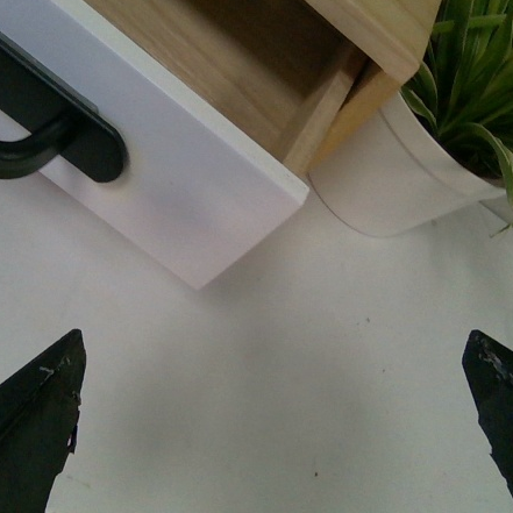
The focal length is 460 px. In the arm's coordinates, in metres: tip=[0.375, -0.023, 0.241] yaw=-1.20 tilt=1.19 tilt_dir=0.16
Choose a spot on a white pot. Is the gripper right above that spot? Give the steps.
White pot: pixel (389, 180)
Spot straight below the gripper: (60, 471)
Error right in the image ≈ 0.197 m
Error up in the image ≈ 0.220 m
Image right, in the arm's axes = (cos(yaw), sin(yaw)) = (cos(-1.20), sin(-1.20)) = (0.362, -0.932)
Image up, in the arm's axes = (-sin(yaw), cos(yaw)) = (0.932, 0.362)
Move = error right · image right + error up · image up = 0.197 · (0.362, -0.932) + 0.220 · (0.932, 0.362) = (0.276, -0.104) m
Target = tip + move = (0.375, -0.023) + (0.276, -0.104) = (0.651, -0.127) m
Length of the move = √(0.276² + (-0.104)²) = 0.295 m
Lined up (within 0.02 m)? 0.295 ≥ 0.02, so no
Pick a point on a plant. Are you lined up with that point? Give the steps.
Plant: pixel (503, 91)
Spot straight below the gripper: (60, 471)
Error right in the image ≈ 0.221 m
Error up in the image ≈ 0.243 m
Image right, in the arm's axes = (cos(yaw), sin(yaw)) = (cos(-1.20), sin(-1.20)) = (0.362, -0.932)
Image up, in the arm's axes = (-sin(yaw), cos(yaw)) = (0.932, 0.362)
Move = error right · image right + error up · image up = 0.221 · (0.362, -0.932) + 0.243 · (0.932, 0.362) = (0.306, -0.118) m
Target = tip + move = (0.375, -0.023) + (0.306, -0.118) = (0.681, -0.141) m
Length of the move = √(0.306² + (-0.118)²) = 0.328 m
Lined up (within 0.02 m)? 0.328 ≥ 0.02, so no
